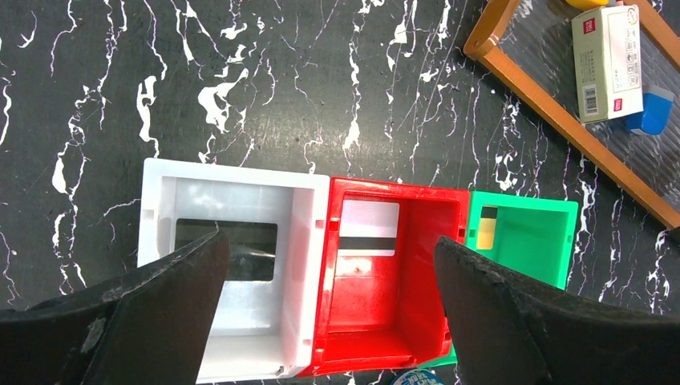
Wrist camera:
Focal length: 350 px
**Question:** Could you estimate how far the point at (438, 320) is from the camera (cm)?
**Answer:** 29.7cm

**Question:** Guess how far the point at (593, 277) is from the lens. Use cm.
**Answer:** 44.6cm

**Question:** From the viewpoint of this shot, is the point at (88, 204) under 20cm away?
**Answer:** no

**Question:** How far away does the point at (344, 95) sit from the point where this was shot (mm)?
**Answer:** 324mm

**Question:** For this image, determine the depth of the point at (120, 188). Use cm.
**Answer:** 27.7cm

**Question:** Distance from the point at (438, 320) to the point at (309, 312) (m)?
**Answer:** 0.118m

